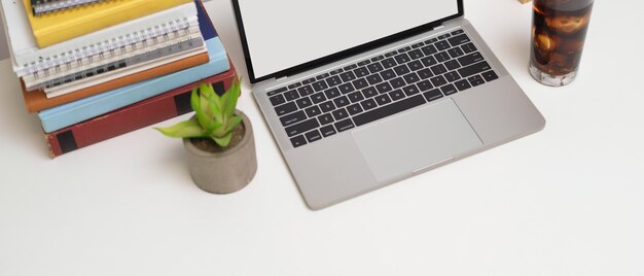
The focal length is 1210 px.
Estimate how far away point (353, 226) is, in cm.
139.6
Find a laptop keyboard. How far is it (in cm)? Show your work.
Location: (379, 88)
Edge pixels: (280, 118), (481, 55)
Span in the image = sqrt((481 - 280)**2 + (118 - 55)**2) = 211 px
Actual span ~ 26.4 cm
Distance = focal length * actual span / span in the image = 1210 * 26.4 / 211 = 151.4 cm
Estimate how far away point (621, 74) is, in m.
1.540
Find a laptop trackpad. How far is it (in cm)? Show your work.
Location: (416, 140)
Edge pixels: (363, 153), (469, 126)
Span in the image = sqrt((469 - 363)**2 + (153 - 126)**2) = 109 px
Actual span ~ 13.2 cm
Distance = focal length * actual span / span in the image = 1210 * 13.2 / 109 = 146.5 cm
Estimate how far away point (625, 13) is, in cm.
161.4
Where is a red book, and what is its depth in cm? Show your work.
Location: (132, 116)
Edge pixels: (49, 147), (235, 77)
Span in the image = sqrt((235 - 49)**2 + (147 - 77)**2) = 199 px
Actual span ~ 24.1 cm
Distance = focal length * actual span / span in the image = 1210 * 24.1 / 199 = 146.5 cm
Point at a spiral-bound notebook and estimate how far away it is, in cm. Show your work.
Location: (117, 55)
Edge pixels: (25, 83), (198, 32)
Span in the image = sqrt((198 - 25)**2 + (83 - 32)**2) = 180 px
Actual span ~ 21.0 cm
Distance = focal length * actual span / span in the image = 1210 * 21.0 / 180 = 141.2 cm
